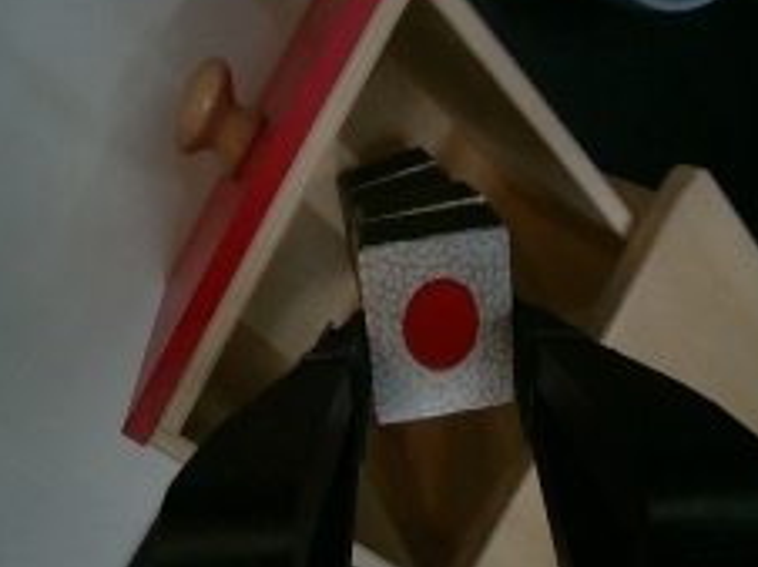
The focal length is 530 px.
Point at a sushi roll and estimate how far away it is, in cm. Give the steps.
Pixel: (430, 306)
Edges: (362, 294), (507, 272)
Span in the image = √((507 − 362)² + (294 − 272)²) = 147 px
Actual span ≈ 3.4 cm
Depth = focal length × actual span ÷ span in the image = 530 × 3.4 ÷ 147 = 12.3 cm
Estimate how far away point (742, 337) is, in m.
0.168
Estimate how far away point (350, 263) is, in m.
0.228
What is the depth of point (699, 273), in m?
0.156
